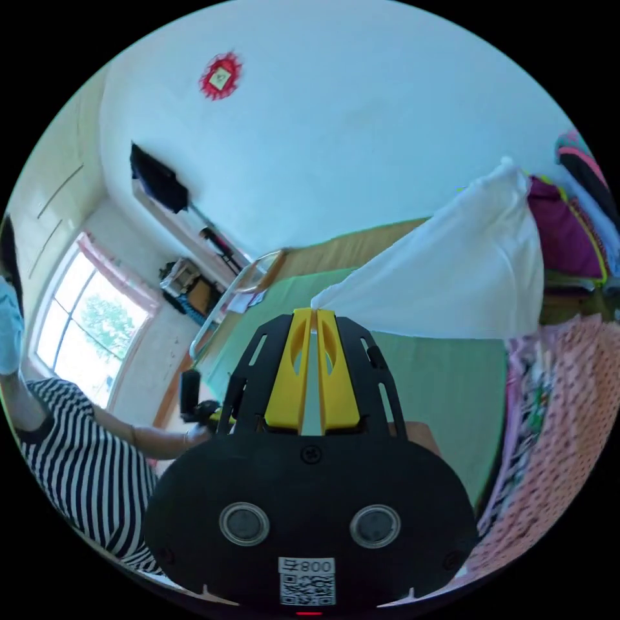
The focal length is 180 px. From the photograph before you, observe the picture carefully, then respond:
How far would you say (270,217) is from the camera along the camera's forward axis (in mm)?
1111

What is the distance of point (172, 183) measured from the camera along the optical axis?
3.166ft

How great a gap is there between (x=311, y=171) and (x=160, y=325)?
3.530 m

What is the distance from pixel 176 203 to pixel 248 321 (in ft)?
3.981

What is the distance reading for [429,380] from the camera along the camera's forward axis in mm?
339

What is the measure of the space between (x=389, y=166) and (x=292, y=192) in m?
0.532

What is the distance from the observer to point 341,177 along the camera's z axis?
2.330 feet

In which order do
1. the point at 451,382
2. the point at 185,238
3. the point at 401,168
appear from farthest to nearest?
the point at 185,238 > the point at 401,168 > the point at 451,382

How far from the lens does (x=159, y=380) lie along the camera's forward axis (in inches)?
105.80

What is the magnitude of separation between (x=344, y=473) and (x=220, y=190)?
4.973 ft

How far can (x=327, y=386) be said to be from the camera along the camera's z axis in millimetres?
72

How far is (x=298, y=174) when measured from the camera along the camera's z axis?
77.3 centimetres

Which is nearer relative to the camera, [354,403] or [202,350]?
[354,403]

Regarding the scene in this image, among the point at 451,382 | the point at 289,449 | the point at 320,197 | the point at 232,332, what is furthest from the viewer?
the point at 232,332

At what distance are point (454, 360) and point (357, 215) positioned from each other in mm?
834

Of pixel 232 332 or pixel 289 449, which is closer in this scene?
pixel 289 449

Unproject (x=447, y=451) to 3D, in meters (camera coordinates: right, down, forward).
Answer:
(0.261, 0.263, 0.231)

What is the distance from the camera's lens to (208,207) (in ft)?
3.993

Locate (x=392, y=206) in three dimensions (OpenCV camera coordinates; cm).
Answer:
(38.2, -52.2, 73.4)

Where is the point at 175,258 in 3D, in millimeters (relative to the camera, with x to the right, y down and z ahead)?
(-2338, -961, 2489)

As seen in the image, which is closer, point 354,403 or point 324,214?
point 354,403

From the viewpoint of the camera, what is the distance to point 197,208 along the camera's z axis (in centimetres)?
126.8

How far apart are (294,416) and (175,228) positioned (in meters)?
2.826
